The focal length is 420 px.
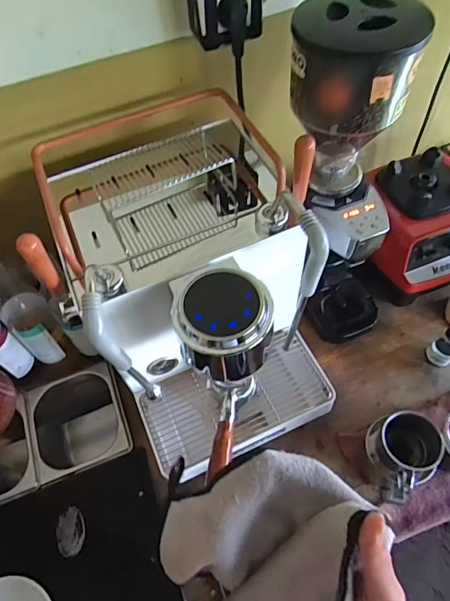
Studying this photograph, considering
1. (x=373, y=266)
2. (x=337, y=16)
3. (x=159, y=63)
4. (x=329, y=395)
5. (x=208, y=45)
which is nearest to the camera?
(x=337, y=16)

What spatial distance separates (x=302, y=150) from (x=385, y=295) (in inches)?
14.95

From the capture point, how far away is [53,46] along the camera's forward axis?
502 mm

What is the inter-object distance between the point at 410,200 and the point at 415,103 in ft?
0.645

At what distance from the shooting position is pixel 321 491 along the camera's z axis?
0.301m

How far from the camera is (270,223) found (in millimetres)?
505

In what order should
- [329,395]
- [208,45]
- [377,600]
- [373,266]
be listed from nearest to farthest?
1. [377,600]
2. [208,45]
3. [329,395]
4. [373,266]

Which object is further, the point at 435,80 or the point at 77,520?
the point at 435,80

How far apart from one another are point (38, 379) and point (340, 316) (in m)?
0.548

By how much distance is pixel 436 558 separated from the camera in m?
1.211

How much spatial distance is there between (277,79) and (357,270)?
333 millimetres

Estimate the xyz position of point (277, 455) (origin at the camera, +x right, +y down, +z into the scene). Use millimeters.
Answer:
(37, 110, 302)

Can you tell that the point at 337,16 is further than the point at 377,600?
Yes

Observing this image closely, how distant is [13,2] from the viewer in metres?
0.464

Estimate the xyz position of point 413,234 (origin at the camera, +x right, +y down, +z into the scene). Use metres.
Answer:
(0.309, -0.108, 0.700)

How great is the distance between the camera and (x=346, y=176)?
62.7 cm

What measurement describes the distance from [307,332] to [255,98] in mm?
397

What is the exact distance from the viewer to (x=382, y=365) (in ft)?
2.458

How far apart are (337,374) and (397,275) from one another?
20.0 cm

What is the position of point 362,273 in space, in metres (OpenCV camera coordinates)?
(0.239, -0.047, 0.740)

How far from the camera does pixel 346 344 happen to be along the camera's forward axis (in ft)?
2.481

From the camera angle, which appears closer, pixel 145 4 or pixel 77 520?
pixel 145 4

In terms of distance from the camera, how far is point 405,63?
0.465 metres
